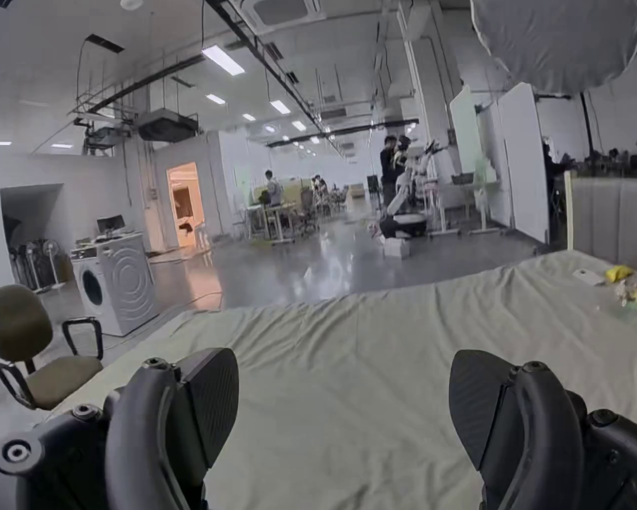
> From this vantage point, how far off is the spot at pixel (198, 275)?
Roughly 423.0 centimeters.
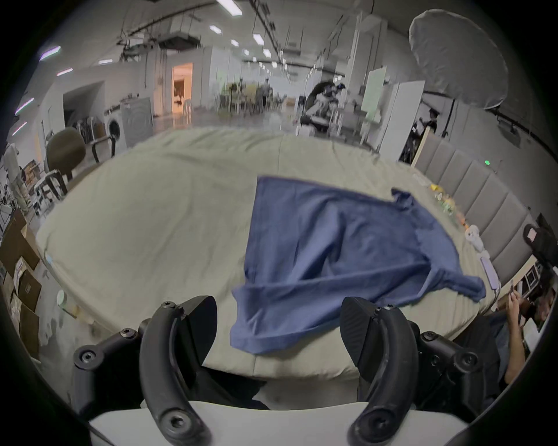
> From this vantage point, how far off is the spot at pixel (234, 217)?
Roughly 31.7 centimeters.
